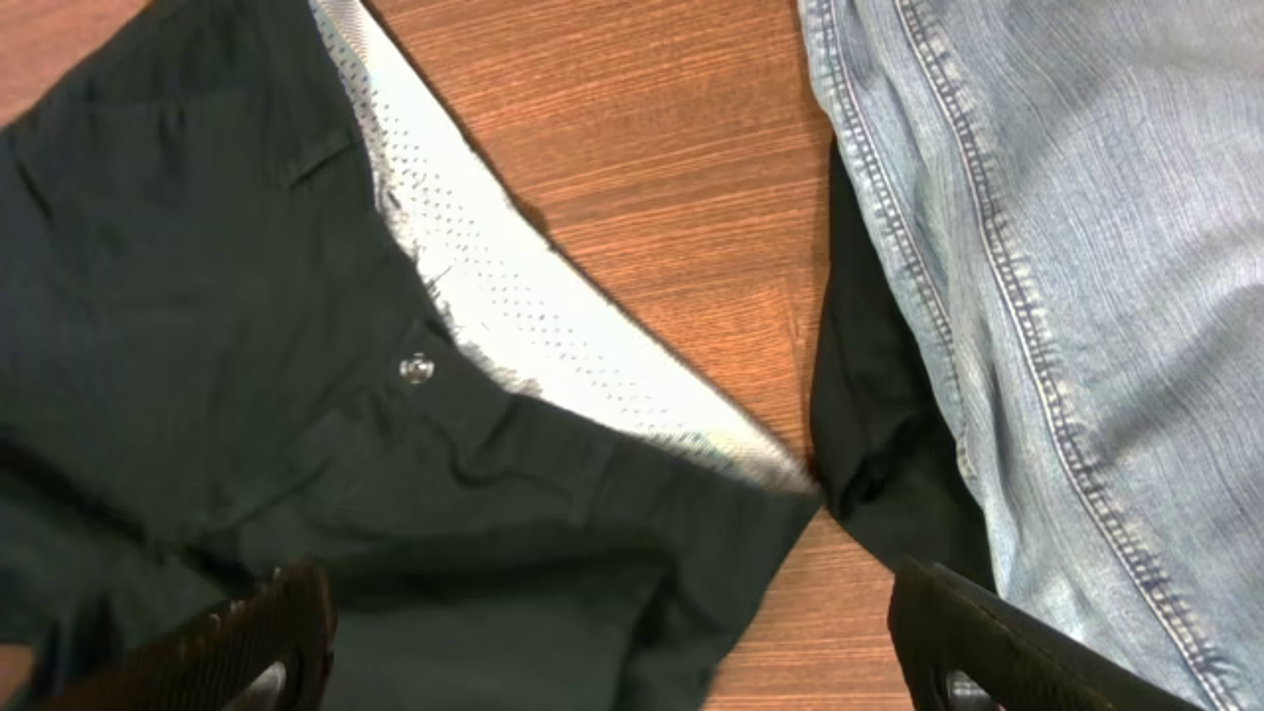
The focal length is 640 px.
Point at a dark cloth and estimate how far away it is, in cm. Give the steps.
Pixel: (901, 502)
Edge pixels: (811, 406), (921, 363)
Apparent span = sqrt((921 - 811)^2 + (406 - 363)^2) = 118 px
Actual span ≈ 5.1 cm
Distance from the camera = focal length * actual span / apparent span = 640 * 5.1 / 118 = 27.7 cm
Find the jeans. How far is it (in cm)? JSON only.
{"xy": [1047, 119], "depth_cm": 24.2}
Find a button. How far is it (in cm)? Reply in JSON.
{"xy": [415, 366], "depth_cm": 32.5}
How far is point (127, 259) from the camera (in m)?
0.352
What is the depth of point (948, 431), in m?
0.275
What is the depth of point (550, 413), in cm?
31.5
